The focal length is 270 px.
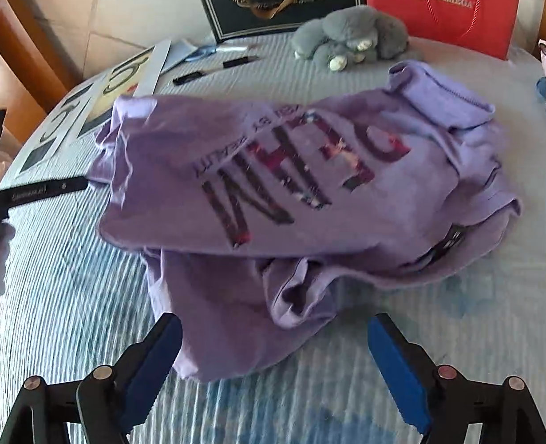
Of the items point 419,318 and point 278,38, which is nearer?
point 419,318

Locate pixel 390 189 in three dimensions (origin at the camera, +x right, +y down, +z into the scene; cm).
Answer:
(8.7, -2.5, 18.9)

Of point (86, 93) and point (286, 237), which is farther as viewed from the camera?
point (86, 93)

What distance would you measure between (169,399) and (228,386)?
1.95 inches

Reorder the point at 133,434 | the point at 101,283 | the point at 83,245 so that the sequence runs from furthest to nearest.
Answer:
the point at 83,245
the point at 101,283
the point at 133,434

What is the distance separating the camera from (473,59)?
30.3 cm

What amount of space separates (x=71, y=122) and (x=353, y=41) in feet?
1.855

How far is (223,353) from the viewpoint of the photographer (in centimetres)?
15.3

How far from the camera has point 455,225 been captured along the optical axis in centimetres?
17.2

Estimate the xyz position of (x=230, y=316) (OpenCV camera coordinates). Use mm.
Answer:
(-28, 61, 167)

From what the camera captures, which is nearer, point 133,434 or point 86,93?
point 133,434

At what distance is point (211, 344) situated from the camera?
0.153m

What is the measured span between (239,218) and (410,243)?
0.119 metres

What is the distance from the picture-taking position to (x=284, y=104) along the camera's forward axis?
0.249 metres

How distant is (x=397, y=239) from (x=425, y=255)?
0.024 metres

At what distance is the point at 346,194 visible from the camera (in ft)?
0.635

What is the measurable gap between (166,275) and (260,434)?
12.6 centimetres

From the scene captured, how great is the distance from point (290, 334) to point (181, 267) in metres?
0.085

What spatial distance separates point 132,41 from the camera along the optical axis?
635 millimetres

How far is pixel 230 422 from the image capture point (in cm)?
14.7

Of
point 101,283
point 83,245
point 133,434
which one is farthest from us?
point 83,245

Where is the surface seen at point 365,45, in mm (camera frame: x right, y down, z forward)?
(118, -230, 283)

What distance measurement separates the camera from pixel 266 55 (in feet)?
1.223
